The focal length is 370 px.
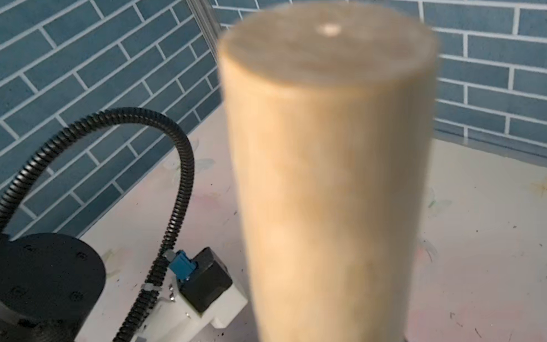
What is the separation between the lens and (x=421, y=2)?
477mm

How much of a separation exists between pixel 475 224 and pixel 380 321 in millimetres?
499

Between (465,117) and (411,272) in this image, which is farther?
(465,117)

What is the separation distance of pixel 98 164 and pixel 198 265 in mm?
560

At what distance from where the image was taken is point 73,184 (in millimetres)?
764

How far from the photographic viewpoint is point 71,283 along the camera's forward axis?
244mm

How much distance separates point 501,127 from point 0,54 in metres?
0.779

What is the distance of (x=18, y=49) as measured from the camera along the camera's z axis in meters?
0.638

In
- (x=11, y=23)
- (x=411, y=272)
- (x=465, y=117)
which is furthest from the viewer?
(x=11, y=23)

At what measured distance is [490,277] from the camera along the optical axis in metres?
0.433

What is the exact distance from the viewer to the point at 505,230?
460 millimetres

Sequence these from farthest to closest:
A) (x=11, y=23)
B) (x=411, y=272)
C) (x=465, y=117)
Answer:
(x=11, y=23) > (x=465, y=117) > (x=411, y=272)

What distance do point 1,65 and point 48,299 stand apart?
0.540 meters

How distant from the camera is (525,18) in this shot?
40.0cm

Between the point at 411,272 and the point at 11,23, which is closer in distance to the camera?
the point at 411,272

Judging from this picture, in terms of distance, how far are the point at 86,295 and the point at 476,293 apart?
0.397m

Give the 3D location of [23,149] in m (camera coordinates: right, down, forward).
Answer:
(-0.408, -0.040, 0.689)

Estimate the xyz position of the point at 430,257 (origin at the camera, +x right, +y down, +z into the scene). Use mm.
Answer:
(206, 103, 477)

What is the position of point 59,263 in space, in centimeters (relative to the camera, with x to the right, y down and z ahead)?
(-12.1, 4.8, 24.6)

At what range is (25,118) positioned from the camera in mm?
677

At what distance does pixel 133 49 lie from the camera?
2.493 feet

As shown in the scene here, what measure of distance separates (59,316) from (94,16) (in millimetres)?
600
